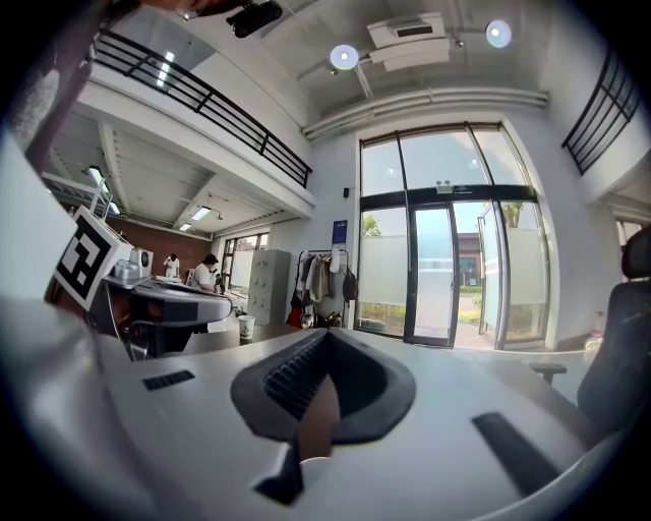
- If I'm looking through this camera, how far away is the spot at (311,207) in metres?
- 3.37m
- How far apart, point to point, are the spot at (460,223) and the spot at (376,133) in metres?
- 2.79m
- Could you estimate how far the spot at (390,119) is from the camera in metres?
- 2.68m
- Camera-to-spot at (340,306) range in metres?
- 2.55m
- Which is closer to where the photo was taken from, the spot at (237,191) or the spot at (237,291)?
- the spot at (237,191)
- How far is the spot at (460,223) from me, looking through this camera in metres?
- 2.09m
